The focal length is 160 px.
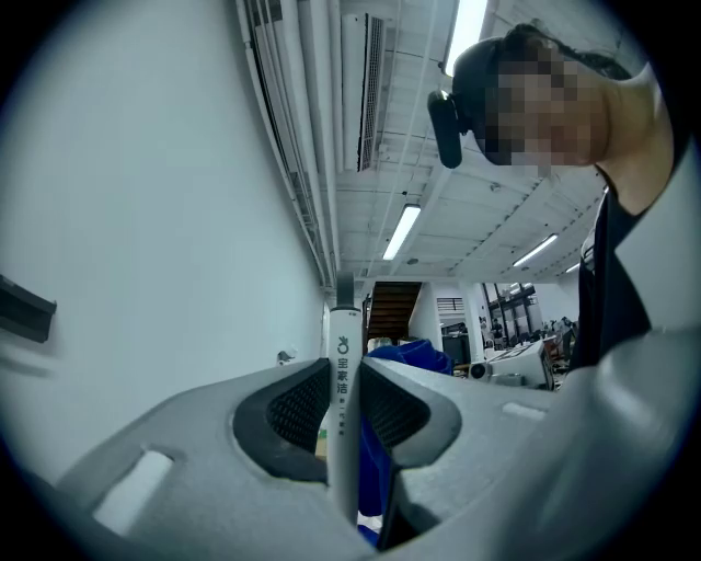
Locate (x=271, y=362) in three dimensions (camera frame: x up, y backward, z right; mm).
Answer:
(-756, -1320, -656)

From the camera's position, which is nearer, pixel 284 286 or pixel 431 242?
pixel 284 286

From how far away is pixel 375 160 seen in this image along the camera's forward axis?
153.8cm

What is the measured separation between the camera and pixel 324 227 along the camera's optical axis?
2061 millimetres

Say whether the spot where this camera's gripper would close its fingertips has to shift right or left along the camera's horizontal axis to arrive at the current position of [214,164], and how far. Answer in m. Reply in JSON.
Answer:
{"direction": "left", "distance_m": 0.667}

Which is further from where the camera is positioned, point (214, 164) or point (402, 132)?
point (402, 132)

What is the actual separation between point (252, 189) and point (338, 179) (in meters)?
1.10

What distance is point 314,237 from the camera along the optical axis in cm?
239.7

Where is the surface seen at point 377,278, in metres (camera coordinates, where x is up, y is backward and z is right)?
(-0.025, -3.749, 0.748)

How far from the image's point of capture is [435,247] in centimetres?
292.7

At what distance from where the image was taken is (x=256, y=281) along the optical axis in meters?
1.16

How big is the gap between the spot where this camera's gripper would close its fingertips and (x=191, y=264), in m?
0.81

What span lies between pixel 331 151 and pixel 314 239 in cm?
140.4

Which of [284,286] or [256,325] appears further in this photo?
[284,286]

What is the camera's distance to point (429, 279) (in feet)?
12.14

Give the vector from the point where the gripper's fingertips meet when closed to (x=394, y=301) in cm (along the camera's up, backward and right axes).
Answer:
(-57.7, -408.4, 130.0)

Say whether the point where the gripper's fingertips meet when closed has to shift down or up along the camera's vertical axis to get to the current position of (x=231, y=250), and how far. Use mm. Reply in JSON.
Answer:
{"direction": "up", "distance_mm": 213}

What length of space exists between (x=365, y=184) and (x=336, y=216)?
0.53 metres

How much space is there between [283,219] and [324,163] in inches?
28.01

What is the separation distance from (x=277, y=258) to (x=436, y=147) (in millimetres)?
1986

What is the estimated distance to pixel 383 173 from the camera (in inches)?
66.56

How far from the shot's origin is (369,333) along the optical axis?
4507mm

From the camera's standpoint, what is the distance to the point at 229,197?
0.78 metres

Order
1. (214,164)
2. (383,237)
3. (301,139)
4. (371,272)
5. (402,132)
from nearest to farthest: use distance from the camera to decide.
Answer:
(214,164) < (301,139) < (402,132) < (383,237) < (371,272)

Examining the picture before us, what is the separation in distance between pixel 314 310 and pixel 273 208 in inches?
93.87

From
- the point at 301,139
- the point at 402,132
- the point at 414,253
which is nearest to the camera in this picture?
the point at 301,139

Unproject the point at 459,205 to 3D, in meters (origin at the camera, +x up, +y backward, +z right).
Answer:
(1.029, -1.972, 1.630)
